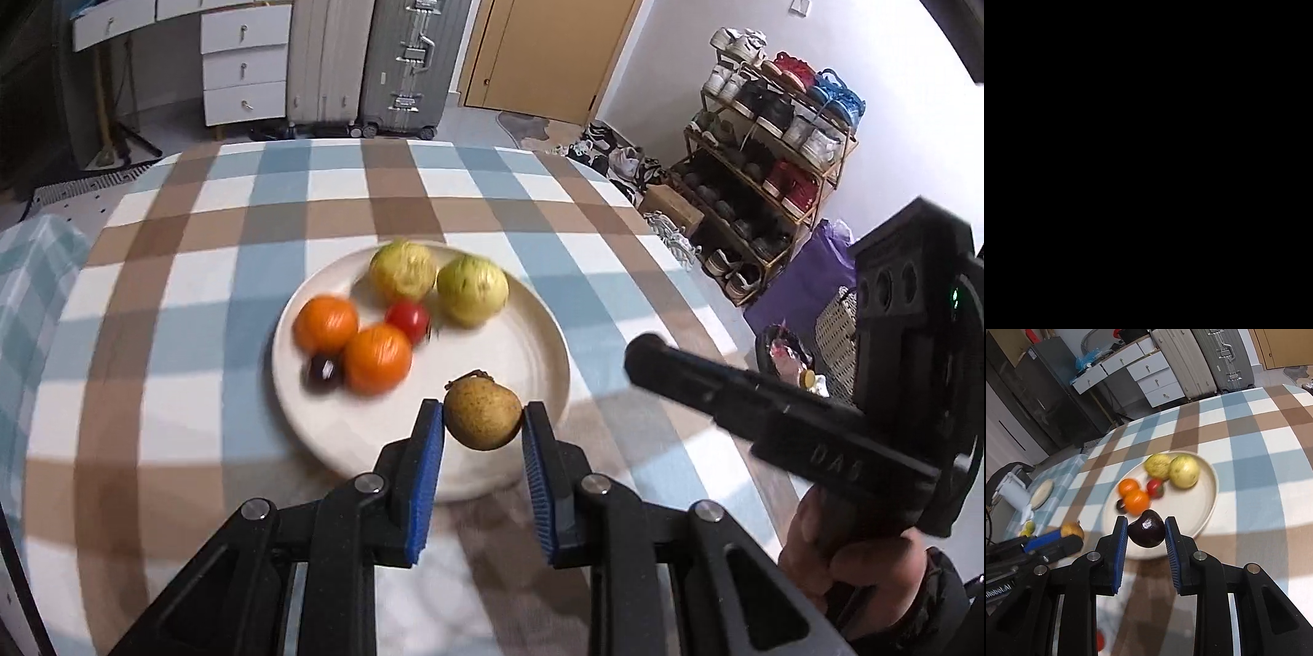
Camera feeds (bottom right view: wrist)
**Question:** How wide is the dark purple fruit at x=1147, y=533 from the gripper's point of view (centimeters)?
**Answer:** Looks like 2.6 cm.

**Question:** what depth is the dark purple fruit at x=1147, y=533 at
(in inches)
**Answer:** The dark purple fruit at x=1147, y=533 sits about 4.7 in away.

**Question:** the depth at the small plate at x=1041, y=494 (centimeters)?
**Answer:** Roughly 82.5 cm from the viewpoint.

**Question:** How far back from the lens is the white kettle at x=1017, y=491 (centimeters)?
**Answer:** Roughly 90.0 cm from the viewpoint.

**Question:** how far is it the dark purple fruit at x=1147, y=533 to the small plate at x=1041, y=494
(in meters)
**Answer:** They're about 0.893 m apart.

